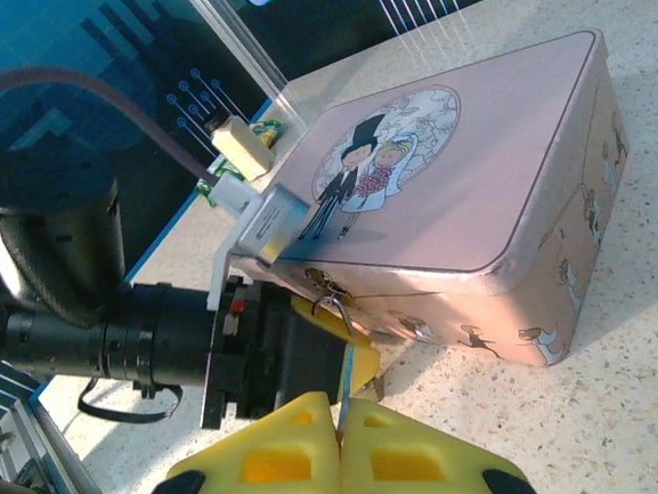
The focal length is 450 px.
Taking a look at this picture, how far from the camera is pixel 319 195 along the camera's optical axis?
1.037ft

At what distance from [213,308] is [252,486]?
187 millimetres

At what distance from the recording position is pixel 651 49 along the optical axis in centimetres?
33.8

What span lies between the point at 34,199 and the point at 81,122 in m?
0.640

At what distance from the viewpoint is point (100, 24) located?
0.747m

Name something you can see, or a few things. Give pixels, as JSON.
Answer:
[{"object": "key", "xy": [344, 387]}]

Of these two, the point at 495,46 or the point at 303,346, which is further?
the point at 495,46

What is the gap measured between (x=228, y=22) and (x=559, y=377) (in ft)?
2.857

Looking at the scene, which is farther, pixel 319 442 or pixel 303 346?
pixel 303 346

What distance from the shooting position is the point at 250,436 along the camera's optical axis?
0.074 m

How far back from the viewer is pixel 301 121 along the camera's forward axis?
71.3 centimetres

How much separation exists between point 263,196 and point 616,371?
0.648ft

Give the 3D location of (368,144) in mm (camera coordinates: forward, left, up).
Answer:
(319, -29, 73)

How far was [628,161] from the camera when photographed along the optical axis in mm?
283

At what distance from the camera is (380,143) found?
0.311 meters

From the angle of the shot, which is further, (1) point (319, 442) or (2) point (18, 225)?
(2) point (18, 225)

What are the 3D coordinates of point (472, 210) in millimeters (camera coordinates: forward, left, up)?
(212, -68, 17)

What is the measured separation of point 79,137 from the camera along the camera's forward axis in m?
0.728
